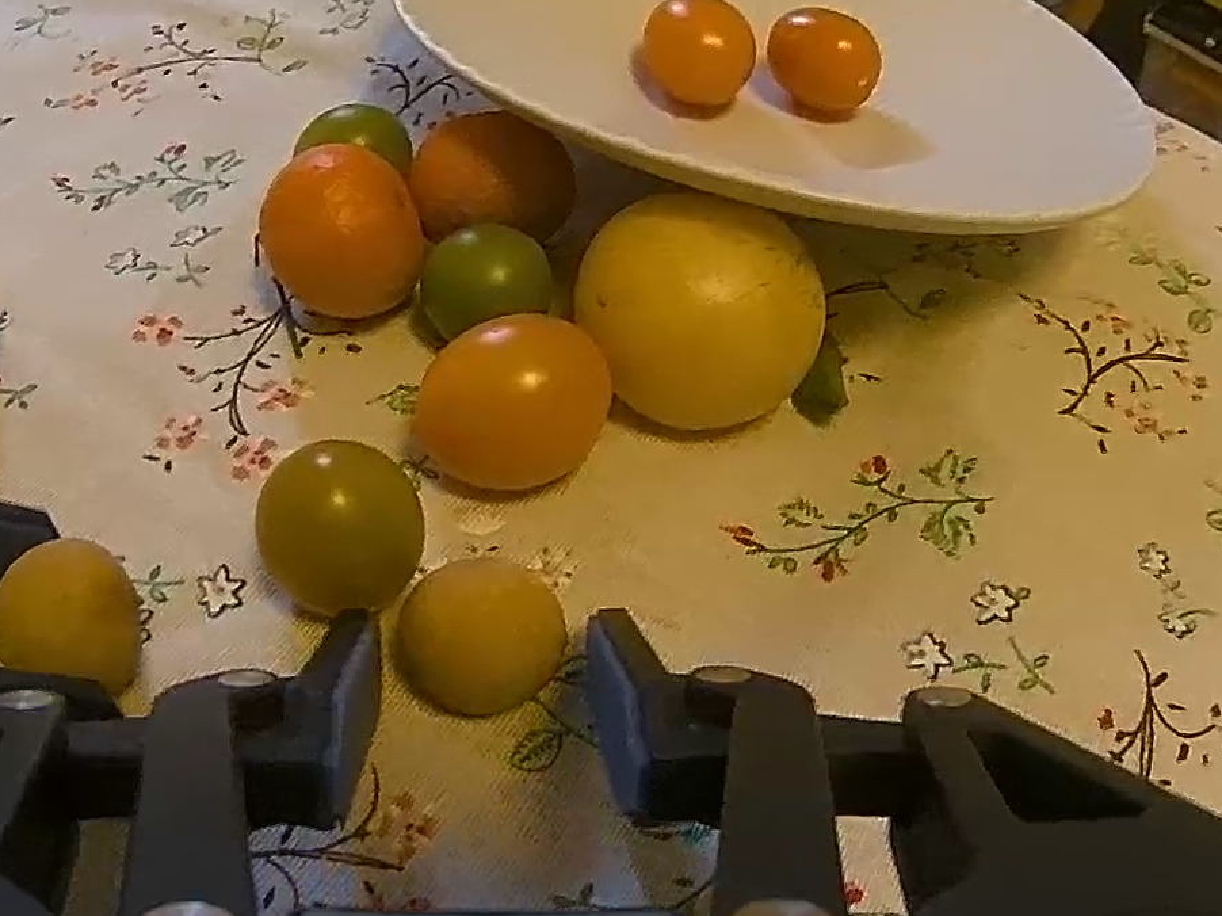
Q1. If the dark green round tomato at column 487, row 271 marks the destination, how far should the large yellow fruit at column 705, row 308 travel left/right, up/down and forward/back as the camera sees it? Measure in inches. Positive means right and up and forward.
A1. -1.6, +0.4, +0.8

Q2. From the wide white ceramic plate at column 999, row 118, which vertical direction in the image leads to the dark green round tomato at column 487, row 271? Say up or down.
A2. down

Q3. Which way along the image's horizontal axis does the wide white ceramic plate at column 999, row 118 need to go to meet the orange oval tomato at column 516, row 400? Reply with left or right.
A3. left

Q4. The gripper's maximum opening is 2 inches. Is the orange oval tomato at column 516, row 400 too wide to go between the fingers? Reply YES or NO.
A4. NO

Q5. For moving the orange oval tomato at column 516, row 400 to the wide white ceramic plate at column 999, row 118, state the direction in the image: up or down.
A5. up

